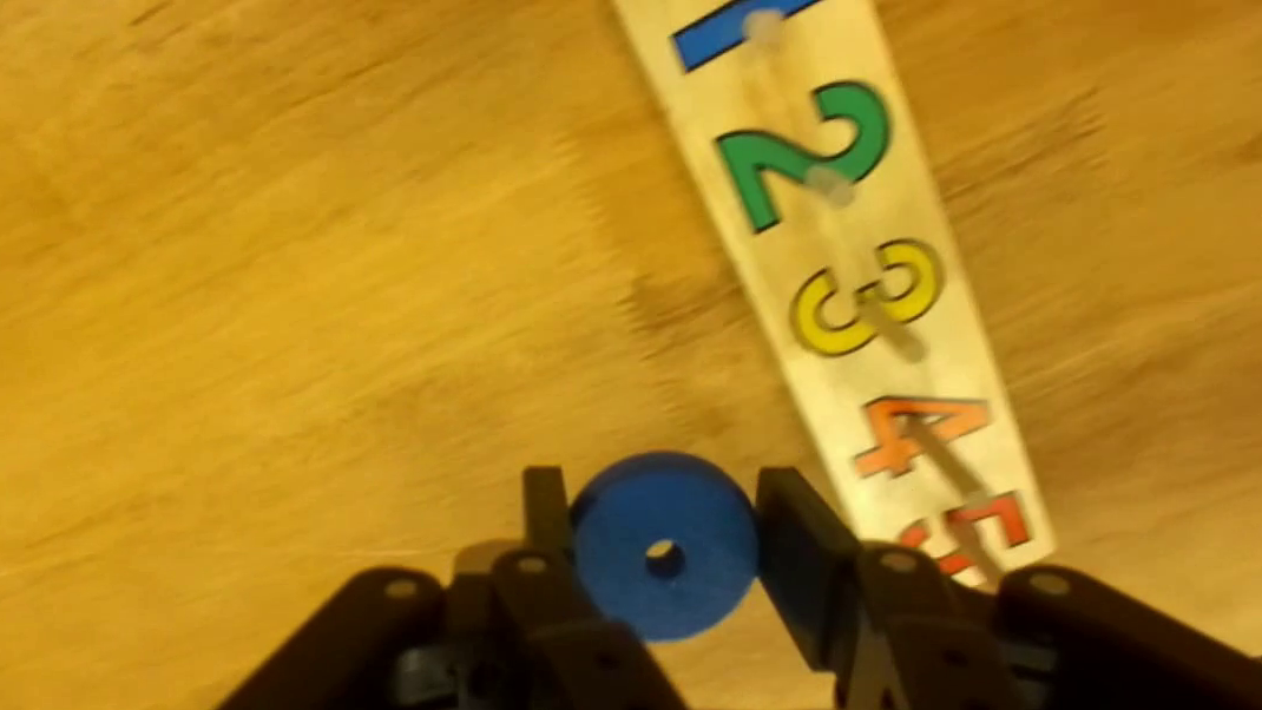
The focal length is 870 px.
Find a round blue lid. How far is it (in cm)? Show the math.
Position in the image: (632, 553)
Edge pixels: (646, 454), (685, 638)
Span in pixels = √((685 - 646)² + (638 - 454)²) = 188 px
Real span ≈ 3.7 cm
Distance = focal length × real span / span in pixels = 870 × 3.7 / 188 = 17.1 cm
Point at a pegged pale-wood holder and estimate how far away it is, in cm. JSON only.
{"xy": [828, 223], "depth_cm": 23.4}
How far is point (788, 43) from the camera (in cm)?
21.5
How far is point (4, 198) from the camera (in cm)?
23.6
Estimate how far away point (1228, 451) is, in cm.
26.6
